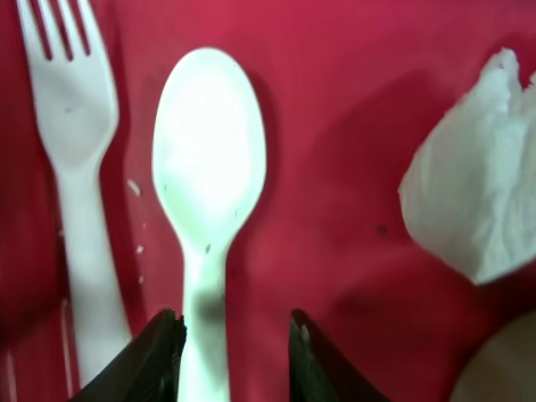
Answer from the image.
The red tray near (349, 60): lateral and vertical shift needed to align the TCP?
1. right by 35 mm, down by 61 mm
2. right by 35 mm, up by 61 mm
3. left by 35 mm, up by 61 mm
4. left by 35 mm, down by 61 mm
2. right by 35 mm, up by 61 mm
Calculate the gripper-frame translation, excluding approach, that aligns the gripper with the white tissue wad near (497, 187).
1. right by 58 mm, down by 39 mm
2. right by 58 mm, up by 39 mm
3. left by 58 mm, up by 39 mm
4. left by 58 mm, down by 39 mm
2. right by 58 mm, up by 39 mm
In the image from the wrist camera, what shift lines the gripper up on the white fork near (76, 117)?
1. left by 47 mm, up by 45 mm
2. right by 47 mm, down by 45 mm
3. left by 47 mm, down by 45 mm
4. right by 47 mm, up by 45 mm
1. left by 47 mm, up by 45 mm
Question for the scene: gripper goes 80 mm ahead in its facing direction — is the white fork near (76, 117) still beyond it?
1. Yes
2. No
2. No
